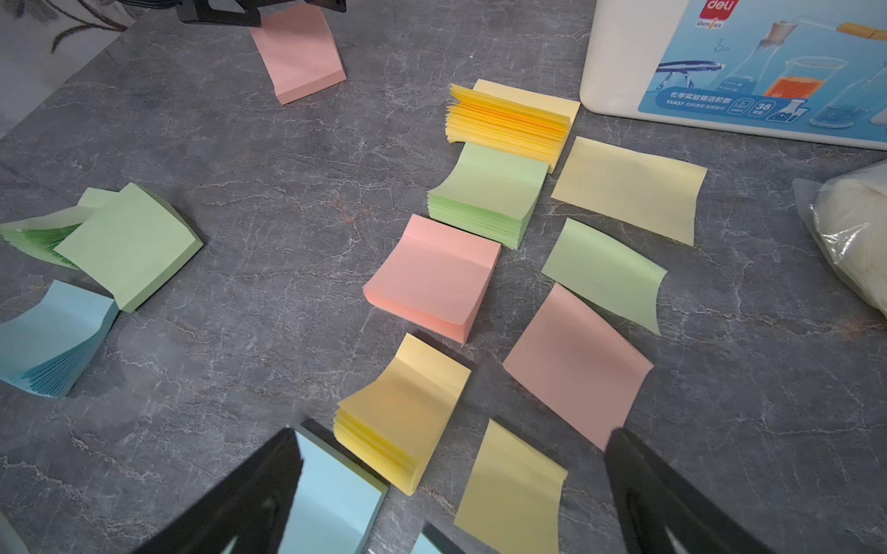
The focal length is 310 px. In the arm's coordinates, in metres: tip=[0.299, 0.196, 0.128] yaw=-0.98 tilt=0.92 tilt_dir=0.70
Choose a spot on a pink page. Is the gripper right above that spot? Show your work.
Pink page: at (574, 362)
Where the gripper would land: (479, 439)
Offset right in the picture ~ 0.064 m
Offset up in the picture ~ 0.043 m
Picture right, in the arm's axes = (cos(yaw), sin(yaw)) = (cos(-0.98), sin(-0.98)) = (0.557, -0.830)
Picture up, in the arm's axes = (-sin(yaw), cos(yaw)) = (0.830, 0.557)
Move = offset right * picture right + offset up * picture up = 0.064 * (0.557, -0.830) + 0.043 * (0.830, 0.557) = (0.071, -0.029) m
Goal = tip + move = (0.299, 0.196) + (0.071, -0.029) = (0.370, 0.167) m
Distance to move = sqrt(0.071**2 + (-0.029)**2) = 0.077 m
Lined up (within 0.02 m)? 0.077 >= 0.02, so no
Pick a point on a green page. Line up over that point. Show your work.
Green page: at (592, 264)
Where the gripper would land: (479, 439)
Offset right in the picture ~ 0.087 m
Offset up in the picture ~ 0.108 m
Picture right, in the arm's axes = (cos(yaw), sin(yaw)) = (cos(-0.98), sin(-0.98)) = (0.557, -0.830)
Picture up, in the arm's axes = (-sin(yaw), cos(yaw)) = (0.830, 0.557)
Move = offset right * picture right + offset up * picture up = 0.087 * (0.557, -0.830) + 0.108 * (0.830, 0.557) = (0.138, -0.012) m
Goal = tip + move = (0.299, 0.196) + (0.138, -0.012) = (0.437, 0.184) m
Distance to move = sqrt(0.138**2 + (-0.012)**2) = 0.139 m
Already lined up (within 0.02 m)? 0.139 >= 0.02, so no
